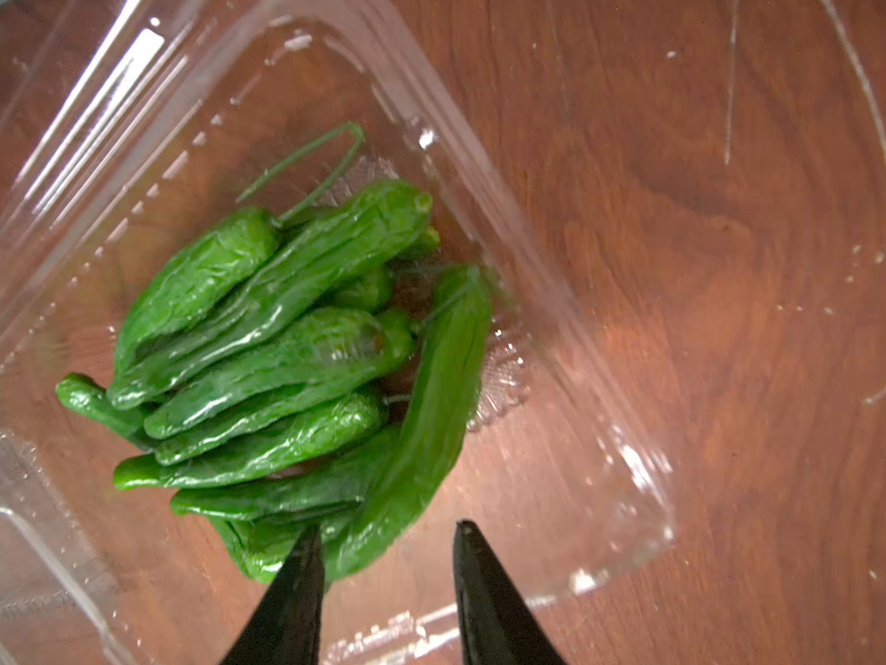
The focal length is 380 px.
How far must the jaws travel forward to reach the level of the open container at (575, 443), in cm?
4.3cm
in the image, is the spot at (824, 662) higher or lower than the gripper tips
lower
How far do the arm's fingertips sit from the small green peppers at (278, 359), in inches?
2.3in
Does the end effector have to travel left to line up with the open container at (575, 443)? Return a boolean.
false
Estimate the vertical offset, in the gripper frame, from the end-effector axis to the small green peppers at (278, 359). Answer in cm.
up: 3.2cm
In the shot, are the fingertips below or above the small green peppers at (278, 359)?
below
